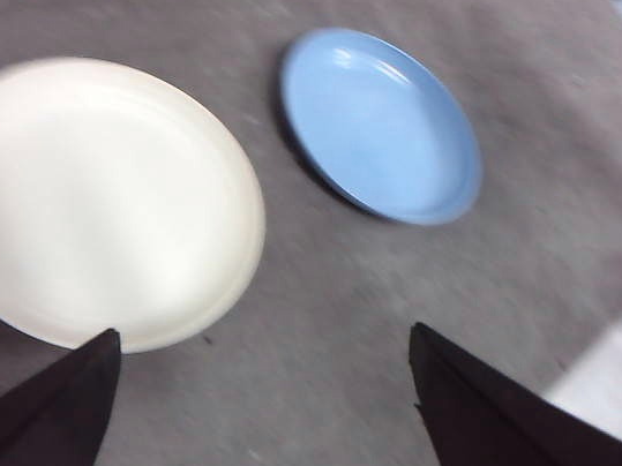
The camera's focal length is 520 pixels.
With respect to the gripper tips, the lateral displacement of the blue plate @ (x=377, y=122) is 10.5 centimeters right.
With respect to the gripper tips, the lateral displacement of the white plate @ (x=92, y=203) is 11.8 centimeters left.
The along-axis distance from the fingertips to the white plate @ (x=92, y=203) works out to 22.6 centimeters.
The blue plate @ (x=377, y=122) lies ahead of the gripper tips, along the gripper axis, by 39.5 centimeters.
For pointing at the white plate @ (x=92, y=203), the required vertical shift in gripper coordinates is down.
